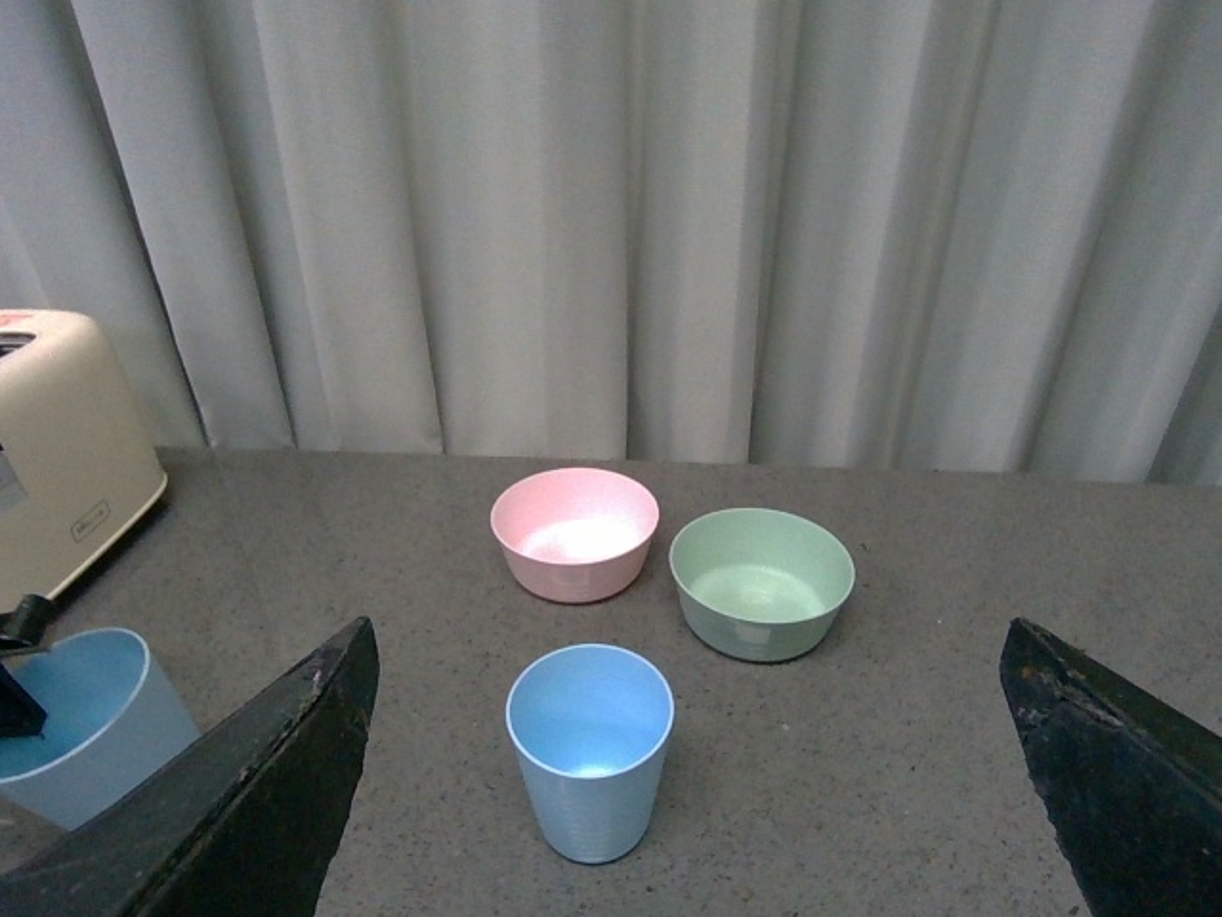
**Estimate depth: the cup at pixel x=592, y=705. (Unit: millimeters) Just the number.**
399

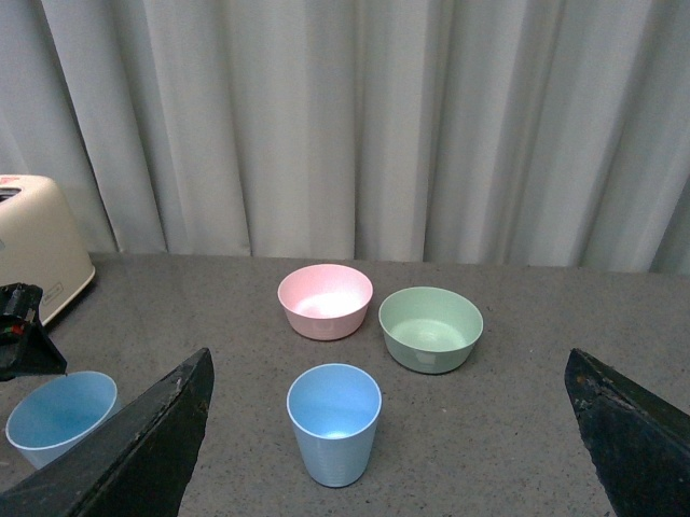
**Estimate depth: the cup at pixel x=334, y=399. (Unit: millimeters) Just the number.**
399

